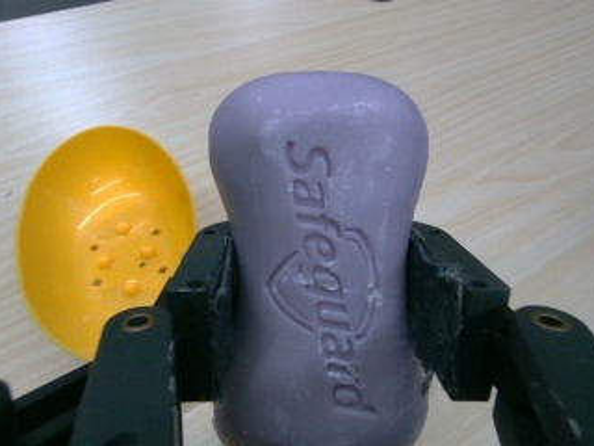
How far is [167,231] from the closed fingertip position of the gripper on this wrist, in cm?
12.9

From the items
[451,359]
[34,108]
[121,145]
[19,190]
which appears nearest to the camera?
[451,359]

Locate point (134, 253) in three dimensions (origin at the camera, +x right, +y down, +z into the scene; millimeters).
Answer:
(-85, 16, 209)

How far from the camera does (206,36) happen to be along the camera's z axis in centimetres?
36.9

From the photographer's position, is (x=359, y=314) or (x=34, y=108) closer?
(x=359, y=314)

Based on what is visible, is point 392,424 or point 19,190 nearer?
point 392,424

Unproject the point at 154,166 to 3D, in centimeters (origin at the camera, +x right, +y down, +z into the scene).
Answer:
(-7.7, -3.1, 21.7)

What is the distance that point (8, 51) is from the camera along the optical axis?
1.067 feet

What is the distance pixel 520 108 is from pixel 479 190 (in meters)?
0.119

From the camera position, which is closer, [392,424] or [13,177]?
[392,424]

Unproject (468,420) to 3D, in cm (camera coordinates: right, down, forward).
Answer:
(8.5, 9.8, 20.1)

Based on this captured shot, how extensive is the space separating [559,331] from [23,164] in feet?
0.993

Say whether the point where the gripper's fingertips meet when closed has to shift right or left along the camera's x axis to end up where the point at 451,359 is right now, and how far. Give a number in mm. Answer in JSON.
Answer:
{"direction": "right", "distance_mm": 21}

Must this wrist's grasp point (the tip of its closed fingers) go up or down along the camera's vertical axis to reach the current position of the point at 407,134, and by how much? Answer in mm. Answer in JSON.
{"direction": "up", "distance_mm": 25}

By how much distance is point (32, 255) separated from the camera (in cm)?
17.2

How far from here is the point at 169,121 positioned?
0.983ft

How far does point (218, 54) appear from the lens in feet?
1.163

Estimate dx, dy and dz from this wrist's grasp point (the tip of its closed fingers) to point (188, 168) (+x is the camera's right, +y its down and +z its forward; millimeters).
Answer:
(-81, -45, 162)

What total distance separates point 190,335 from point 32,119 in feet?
0.953

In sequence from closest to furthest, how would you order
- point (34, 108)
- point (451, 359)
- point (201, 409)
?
point (451, 359), point (201, 409), point (34, 108)

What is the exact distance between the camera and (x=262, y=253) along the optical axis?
0.081m

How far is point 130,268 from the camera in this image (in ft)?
0.670

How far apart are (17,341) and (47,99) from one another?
0.621ft

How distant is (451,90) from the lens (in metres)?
0.363

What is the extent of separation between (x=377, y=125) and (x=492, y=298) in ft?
0.123

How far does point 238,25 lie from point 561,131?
306 millimetres

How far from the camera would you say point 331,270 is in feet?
0.262
